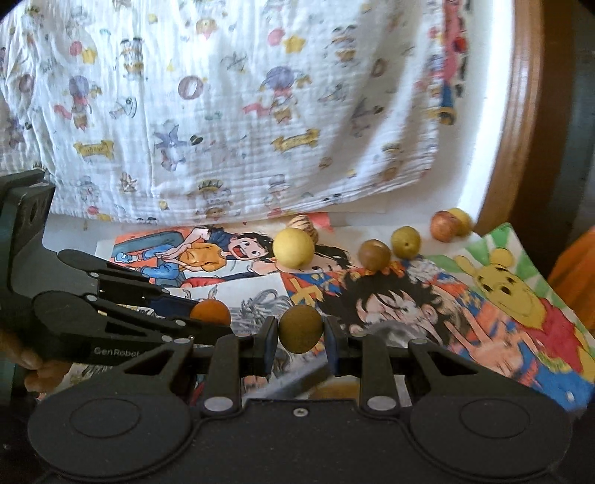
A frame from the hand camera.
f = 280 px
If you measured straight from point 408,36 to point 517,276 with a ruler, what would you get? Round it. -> 48 cm
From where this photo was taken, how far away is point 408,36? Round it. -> 33 cm
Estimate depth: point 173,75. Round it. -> 28 cm
